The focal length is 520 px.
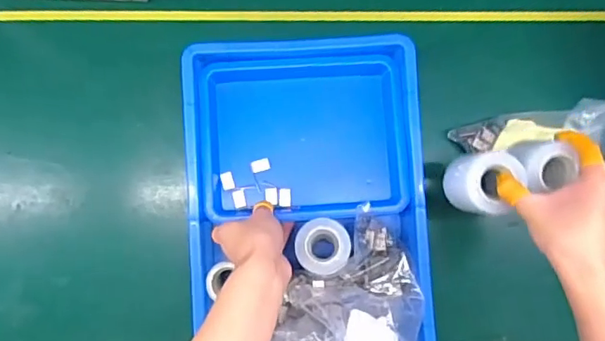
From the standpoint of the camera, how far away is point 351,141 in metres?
0.590

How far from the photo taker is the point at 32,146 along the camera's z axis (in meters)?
0.599

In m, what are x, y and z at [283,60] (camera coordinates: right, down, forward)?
(-0.021, -0.121, 0.578)

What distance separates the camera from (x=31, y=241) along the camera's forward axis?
1.941ft

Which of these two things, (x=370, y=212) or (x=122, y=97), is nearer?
(x=370, y=212)

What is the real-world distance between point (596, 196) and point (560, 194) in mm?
27

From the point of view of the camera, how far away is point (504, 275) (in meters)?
0.645

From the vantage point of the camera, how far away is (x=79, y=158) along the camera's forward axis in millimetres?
603

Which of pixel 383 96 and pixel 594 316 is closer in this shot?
pixel 594 316

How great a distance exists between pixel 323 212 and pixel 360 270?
0.235 ft

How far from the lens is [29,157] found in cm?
59.6

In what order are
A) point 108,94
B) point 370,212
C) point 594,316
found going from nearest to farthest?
point 594,316 → point 370,212 → point 108,94

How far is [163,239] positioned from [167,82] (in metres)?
0.186

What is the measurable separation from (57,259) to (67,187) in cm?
8.2

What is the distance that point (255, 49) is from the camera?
566 millimetres

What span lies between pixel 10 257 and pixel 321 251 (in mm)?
350

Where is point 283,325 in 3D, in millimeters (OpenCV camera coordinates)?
(-19, 157, 531)

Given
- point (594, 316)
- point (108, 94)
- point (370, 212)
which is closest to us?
point (594, 316)

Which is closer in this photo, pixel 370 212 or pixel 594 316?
pixel 594 316

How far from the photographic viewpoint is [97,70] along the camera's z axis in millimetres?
624

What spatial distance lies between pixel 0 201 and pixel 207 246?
25.3 centimetres

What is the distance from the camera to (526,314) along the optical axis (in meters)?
0.611

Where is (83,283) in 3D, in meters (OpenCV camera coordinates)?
(-0.245, 0.126, 0.586)
